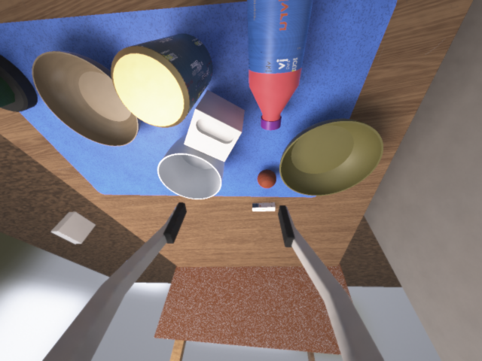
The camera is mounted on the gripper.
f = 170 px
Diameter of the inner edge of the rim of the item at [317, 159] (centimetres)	15.2 centimetres
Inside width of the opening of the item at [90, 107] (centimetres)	12.9 centimetres
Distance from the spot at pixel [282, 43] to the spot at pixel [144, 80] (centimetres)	13.2 centimetres
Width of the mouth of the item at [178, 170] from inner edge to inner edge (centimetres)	10.2 centimetres
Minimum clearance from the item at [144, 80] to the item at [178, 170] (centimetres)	6.0 centimetres
